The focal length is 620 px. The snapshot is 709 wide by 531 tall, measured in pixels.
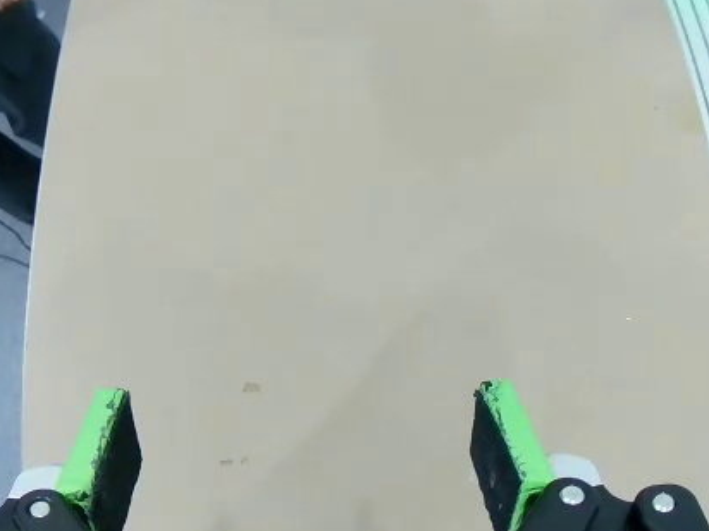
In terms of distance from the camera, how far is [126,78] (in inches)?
20.17

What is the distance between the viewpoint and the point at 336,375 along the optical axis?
1.490ft

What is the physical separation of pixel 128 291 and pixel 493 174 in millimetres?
305

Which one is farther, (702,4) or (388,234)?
(702,4)

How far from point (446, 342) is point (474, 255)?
7.1cm

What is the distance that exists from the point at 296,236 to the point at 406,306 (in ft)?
0.329

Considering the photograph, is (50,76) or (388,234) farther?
(50,76)

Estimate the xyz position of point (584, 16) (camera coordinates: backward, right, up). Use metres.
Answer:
(-0.528, 0.219, 0.232)

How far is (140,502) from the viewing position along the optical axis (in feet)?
1.413

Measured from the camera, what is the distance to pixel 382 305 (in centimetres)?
46.6

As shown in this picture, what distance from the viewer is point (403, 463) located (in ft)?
1.441

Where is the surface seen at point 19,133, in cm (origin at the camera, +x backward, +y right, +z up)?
(-97.3, -58.8, 23.2)

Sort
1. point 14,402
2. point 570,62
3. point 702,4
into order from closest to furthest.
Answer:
point 570,62
point 702,4
point 14,402

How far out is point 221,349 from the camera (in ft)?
1.504

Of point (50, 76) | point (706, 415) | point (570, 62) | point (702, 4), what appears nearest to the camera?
point (706, 415)

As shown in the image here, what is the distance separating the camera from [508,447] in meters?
0.116

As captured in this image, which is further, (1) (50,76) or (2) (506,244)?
(1) (50,76)

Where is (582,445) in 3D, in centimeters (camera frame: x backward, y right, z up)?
(-44.1, 17.4, -13.8)

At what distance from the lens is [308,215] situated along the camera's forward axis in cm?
48.2

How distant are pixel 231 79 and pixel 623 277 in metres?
0.366

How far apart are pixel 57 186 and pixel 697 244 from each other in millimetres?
551

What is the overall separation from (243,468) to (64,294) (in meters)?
0.200

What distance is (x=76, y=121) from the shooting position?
1.649 feet
